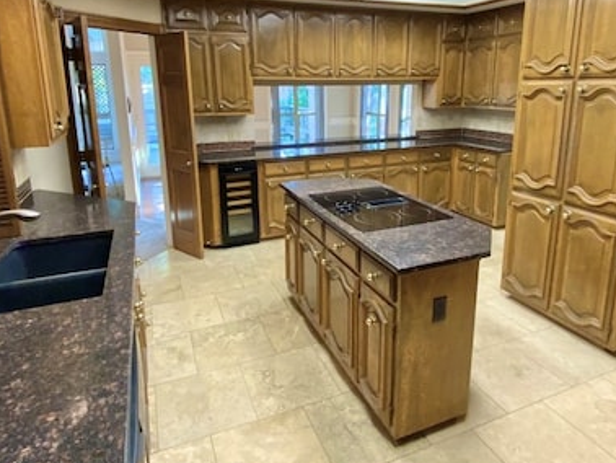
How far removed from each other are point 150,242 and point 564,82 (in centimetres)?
397

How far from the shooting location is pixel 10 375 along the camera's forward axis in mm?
1184

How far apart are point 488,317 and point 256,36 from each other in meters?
3.24

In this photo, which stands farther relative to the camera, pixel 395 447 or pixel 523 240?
pixel 523 240

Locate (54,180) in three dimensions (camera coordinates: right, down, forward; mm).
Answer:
(-1825, -400, 3092)

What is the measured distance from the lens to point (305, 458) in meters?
2.01

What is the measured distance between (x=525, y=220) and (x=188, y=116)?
112 inches

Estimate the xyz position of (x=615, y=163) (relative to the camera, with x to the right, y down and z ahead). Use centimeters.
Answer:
(175, -40, 230)

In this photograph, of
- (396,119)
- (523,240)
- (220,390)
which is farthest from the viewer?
(396,119)

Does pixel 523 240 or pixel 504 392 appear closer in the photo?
pixel 504 392

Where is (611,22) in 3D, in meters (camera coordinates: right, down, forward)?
(1.70, -1.17, 2.14)

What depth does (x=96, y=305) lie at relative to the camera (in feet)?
5.00

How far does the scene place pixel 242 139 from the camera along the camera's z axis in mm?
4483

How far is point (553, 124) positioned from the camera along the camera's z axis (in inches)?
102

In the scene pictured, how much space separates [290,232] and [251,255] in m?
1.24

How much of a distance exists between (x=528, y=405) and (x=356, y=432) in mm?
919

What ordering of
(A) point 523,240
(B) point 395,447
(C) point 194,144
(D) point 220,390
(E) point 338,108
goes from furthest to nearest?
(E) point 338,108, (C) point 194,144, (A) point 523,240, (D) point 220,390, (B) point 395,447

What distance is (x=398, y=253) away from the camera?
1780 mm

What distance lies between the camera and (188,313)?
10.5 ft

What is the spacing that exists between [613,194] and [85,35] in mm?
3518

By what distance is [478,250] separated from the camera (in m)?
1.80

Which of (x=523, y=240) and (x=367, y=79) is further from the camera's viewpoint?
(x=367, y=79)

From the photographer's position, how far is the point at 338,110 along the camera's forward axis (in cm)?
675
